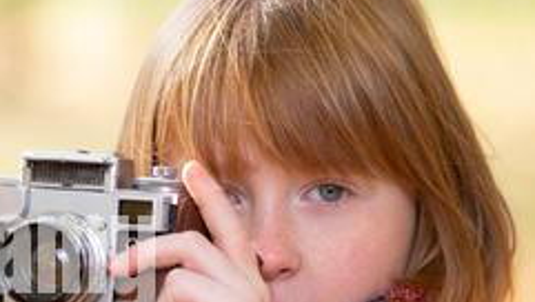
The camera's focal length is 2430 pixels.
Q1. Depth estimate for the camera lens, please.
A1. 1.22 metres

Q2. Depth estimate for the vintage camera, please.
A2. 1.22 metres

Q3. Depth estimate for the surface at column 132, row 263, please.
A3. 1.23 metres

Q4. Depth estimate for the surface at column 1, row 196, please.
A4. 1.24 metres

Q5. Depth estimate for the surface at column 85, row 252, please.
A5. 1.22 metres

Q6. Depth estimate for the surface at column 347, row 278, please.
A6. 1.31 metres

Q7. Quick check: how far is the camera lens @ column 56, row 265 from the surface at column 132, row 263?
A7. 0.04 metres

